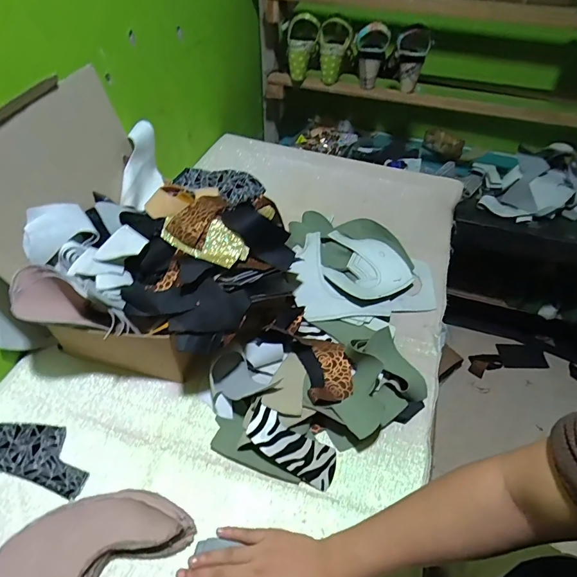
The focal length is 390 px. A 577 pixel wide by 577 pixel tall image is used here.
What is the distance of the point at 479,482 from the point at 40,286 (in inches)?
20.93

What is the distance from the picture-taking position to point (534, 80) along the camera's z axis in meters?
1.010

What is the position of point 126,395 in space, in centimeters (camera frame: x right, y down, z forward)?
(-22.9, 15.2, 55.5)

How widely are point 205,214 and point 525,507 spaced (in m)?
0.477

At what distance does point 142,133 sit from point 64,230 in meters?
0.230

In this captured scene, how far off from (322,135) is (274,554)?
1.070 m

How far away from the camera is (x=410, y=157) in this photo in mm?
1063

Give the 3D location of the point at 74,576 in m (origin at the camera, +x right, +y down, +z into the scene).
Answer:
(-0.216, 0.290, 0.395)

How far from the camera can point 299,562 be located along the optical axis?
38.9cm

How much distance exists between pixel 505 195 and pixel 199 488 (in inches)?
38.74

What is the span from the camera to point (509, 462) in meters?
0.318

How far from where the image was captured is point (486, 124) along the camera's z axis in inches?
43.10

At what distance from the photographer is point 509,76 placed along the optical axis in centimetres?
102.8

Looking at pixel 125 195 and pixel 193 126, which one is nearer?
pixel 125 195

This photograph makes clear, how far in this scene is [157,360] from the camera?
1.851 feet

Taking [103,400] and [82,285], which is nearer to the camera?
[82,285]

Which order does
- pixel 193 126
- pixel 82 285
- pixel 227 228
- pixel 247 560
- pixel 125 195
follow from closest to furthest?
pixel 247 560 → pixel 82 285 → pixel 227 228 → pixel 125 195 → pixel 193 126

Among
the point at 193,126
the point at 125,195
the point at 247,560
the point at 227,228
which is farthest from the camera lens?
the point at 193,126

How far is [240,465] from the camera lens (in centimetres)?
49.6

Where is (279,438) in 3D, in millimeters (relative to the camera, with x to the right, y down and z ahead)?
(-12, 189, 493)

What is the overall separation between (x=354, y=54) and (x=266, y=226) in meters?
0.725

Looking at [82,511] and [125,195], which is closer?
[82,511]

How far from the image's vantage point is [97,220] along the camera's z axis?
585 millimetres
